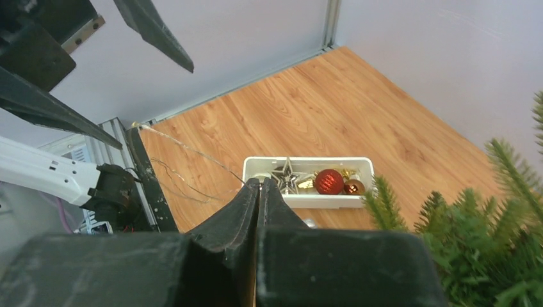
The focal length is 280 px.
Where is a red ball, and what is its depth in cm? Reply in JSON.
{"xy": [328, 180], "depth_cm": 54.7}
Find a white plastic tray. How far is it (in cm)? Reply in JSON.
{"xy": [257, 164], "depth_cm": 60.3}
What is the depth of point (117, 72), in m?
0.677
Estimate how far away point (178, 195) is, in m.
0.620
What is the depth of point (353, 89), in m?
0.800
